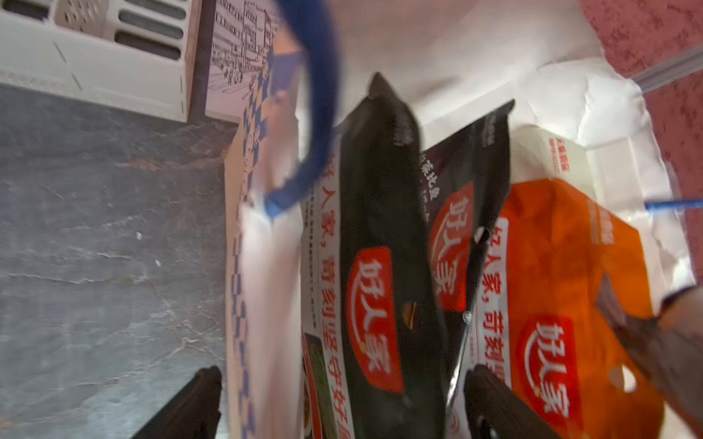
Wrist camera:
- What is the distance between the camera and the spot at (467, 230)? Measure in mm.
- 176 millimeters
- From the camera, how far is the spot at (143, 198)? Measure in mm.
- 272 millimeters
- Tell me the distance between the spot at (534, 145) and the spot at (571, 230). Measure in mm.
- 57 millimeters
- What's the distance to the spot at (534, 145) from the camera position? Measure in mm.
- 191 millimeters
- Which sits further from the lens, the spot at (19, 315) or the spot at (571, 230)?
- the spot at (19, 315)
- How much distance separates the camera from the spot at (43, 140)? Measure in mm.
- 246 millimeters
